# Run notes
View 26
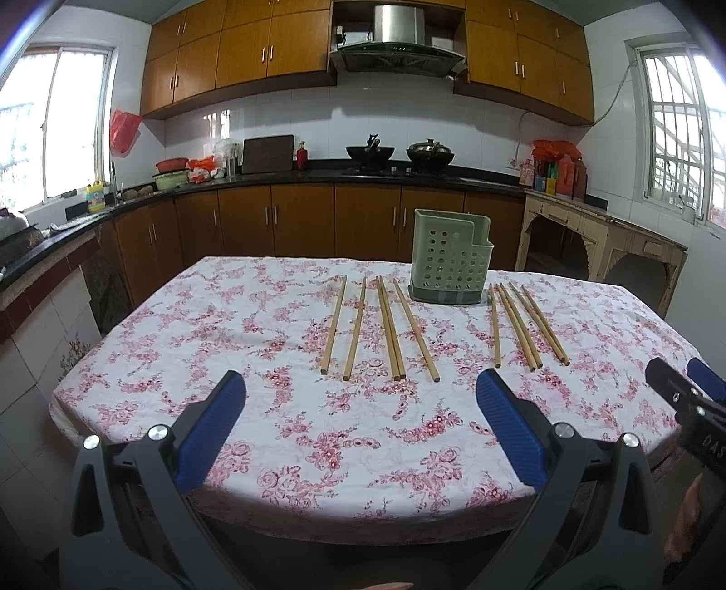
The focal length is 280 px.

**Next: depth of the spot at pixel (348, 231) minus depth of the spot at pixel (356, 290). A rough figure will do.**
Around 1.14 m.

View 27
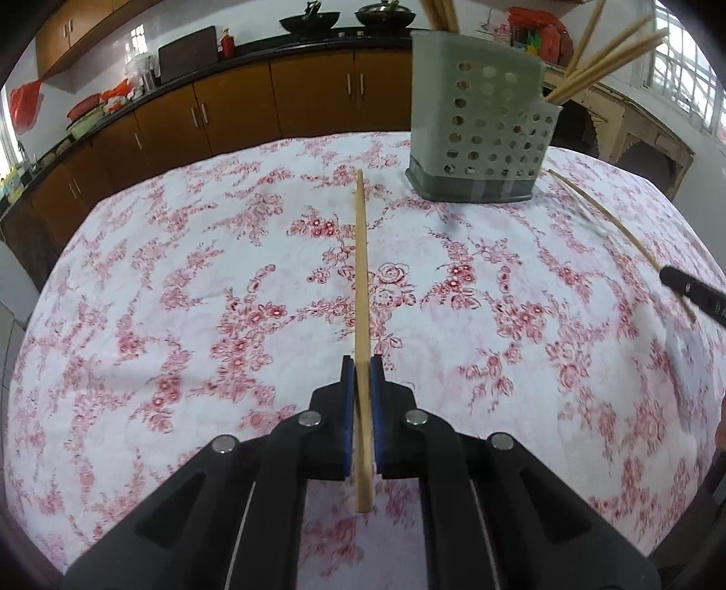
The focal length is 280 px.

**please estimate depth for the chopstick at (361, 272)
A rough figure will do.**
Around 0.17 m.

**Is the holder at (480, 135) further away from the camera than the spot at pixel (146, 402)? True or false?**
True.

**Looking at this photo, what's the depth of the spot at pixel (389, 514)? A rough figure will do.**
Around 0.09 m.

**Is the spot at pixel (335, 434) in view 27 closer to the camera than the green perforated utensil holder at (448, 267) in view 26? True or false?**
True.

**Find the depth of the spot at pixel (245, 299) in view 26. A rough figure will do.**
Around 0.45 m.

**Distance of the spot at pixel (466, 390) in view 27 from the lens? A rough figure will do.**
Around 0.13 m.

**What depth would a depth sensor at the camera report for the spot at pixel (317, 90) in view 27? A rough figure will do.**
Around 1.04 m.

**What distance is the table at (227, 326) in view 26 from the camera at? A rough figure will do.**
Around 0.38 m.

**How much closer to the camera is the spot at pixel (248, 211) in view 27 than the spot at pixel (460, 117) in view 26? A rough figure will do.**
1.52 m.

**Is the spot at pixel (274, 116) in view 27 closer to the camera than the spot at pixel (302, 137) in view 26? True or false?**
True.

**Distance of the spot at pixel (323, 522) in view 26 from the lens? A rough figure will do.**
Around 0.17 m.

